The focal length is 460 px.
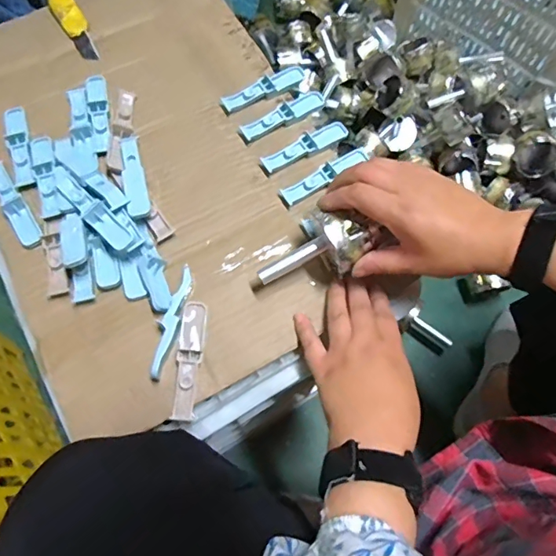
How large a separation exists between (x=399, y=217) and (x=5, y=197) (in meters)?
0.366

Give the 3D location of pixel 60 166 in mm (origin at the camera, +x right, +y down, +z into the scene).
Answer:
(-210, -108, 448)

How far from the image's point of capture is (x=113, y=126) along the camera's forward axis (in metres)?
0.472

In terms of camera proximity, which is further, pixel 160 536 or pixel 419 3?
pixel 419 3

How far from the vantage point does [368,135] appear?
2.553 ft

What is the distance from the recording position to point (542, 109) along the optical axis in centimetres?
74.9

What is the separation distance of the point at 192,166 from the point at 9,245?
18.9 centimetres

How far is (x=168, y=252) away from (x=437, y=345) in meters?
0.459

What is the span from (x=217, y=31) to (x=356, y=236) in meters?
0.334

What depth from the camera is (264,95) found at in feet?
1.655

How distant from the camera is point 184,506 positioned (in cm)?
31.8

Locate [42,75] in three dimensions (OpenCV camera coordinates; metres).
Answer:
(-0.260, -0.223, 0.511)

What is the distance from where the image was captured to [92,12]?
54.4cm

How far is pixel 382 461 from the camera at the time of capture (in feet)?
0.967

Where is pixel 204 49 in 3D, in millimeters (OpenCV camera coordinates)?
(-85, -265, 538)

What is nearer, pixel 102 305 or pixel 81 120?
pixel 102 305

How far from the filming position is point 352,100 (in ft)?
2.655

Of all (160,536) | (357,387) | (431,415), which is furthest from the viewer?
(431,415)

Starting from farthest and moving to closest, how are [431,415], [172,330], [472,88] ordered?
[472,88], [431,415], [172,330]

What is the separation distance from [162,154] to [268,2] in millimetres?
694

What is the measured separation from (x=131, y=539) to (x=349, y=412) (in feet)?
0.542

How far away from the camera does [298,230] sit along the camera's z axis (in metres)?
0.450

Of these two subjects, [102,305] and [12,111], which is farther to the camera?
[12,111]
